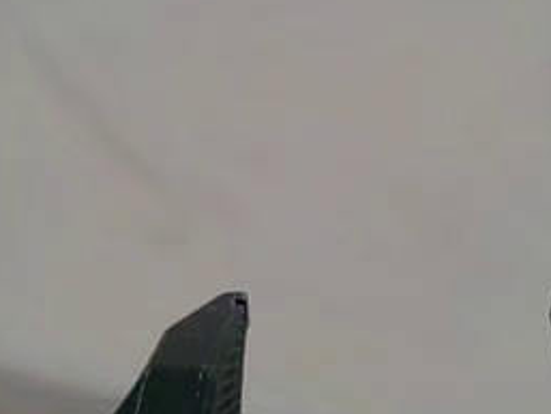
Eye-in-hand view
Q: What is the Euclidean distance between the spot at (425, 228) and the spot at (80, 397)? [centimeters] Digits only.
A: 24.8
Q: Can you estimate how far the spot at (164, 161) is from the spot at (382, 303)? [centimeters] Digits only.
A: 19.1
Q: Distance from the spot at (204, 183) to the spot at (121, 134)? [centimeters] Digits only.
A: 8.0
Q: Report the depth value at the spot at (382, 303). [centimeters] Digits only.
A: 53.8
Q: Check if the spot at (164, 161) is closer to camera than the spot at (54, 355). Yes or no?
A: no
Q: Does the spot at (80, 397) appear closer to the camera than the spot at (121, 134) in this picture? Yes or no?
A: yes
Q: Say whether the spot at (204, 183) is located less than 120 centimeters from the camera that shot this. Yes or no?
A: yes
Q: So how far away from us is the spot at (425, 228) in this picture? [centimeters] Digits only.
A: 58.4
